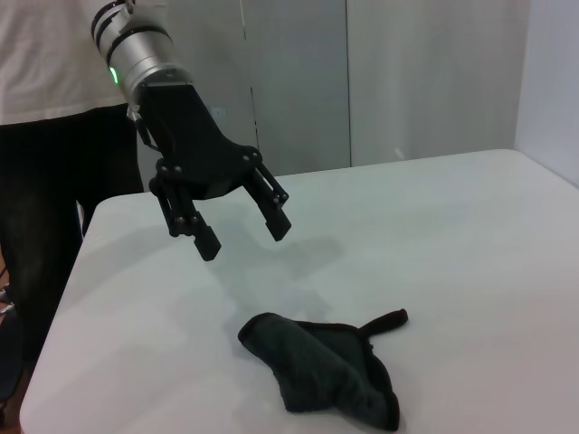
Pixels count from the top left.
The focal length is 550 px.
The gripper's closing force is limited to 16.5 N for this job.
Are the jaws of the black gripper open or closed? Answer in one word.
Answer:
Open
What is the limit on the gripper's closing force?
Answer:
16.5 N
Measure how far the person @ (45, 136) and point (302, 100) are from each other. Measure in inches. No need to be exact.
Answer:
roughly 42in
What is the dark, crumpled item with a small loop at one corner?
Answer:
A dark cloth
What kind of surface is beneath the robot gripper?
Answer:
It is a smooth white tabletop.
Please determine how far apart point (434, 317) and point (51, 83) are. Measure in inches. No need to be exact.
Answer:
roughly 39in
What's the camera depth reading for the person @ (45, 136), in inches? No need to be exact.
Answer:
roughly 48in
